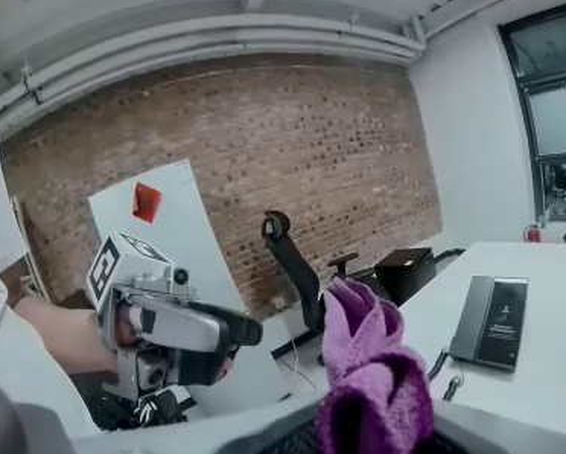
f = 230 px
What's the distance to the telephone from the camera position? 245 mm
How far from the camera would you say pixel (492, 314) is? 262 mm
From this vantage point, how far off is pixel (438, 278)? 593 mm
